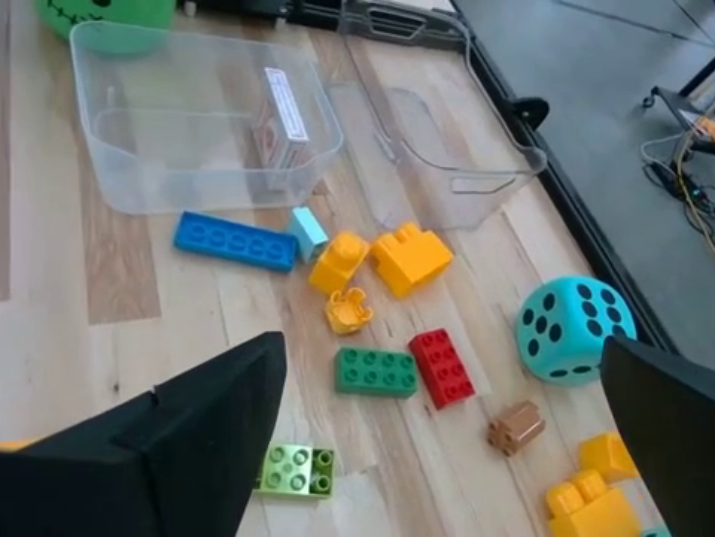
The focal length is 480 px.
Say whether the point at (367, 58) sits closer to the lens than the point at (587, 355) does.
[1] No
[2] Yes
[1]
Which of the point at (615, 243) or the point at (243, 137) is the shorter distance from the camera?
[1] the point at (243, 137)
[2] the point at (615, 243)
[1]
Say the depth of the point at (155, 41).
[1] 18.7 inches
[2] 37.0 inches
[3] 73.3 inches
[4] 9.4 inches
[1]
What's the z-distance of the point at (675, 251) from the camera?
[1] 179.2 inches
[2] 97.6 inches
[3] 53.1 inches
[4] 28.9 inches
[2]
Checking: how far is the point at (708, 221) from my camera right now?
[1] 57.3 inches
[2] 107.9 inches
[2]
Distance of the point at (155, 41) relative to the point at (615, 243)?
[1] 20.0 inches
[2] 9.2 inches
[3] 93.8 inches
[4] 43.3 inches
[3]
